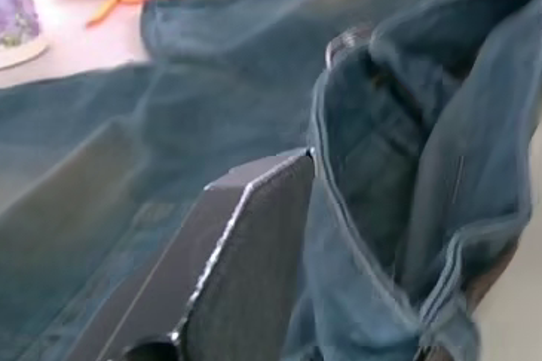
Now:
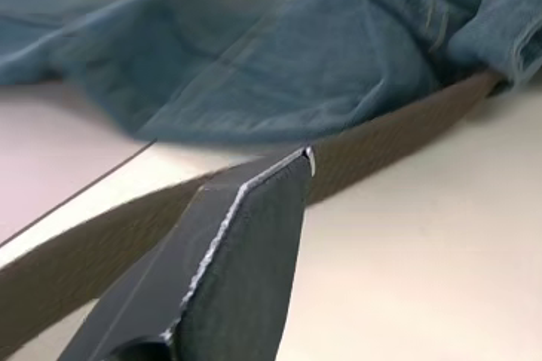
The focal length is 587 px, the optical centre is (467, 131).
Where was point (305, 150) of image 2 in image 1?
on the gripper
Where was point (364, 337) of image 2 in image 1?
out of view
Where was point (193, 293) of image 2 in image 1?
on the gripper
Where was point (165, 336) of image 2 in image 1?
on the gripper
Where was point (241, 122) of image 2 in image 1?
hidden
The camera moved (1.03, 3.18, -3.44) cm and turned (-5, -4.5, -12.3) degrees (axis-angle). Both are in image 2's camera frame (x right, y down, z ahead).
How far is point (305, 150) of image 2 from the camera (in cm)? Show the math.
Match in image 1: it moves with the camera, so can't triangulate
Depth ≈ 9.9 cm
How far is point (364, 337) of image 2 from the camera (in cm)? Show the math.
Match in image 1: out of view, so can't triangulate
Depth ≈ 18.8 cm
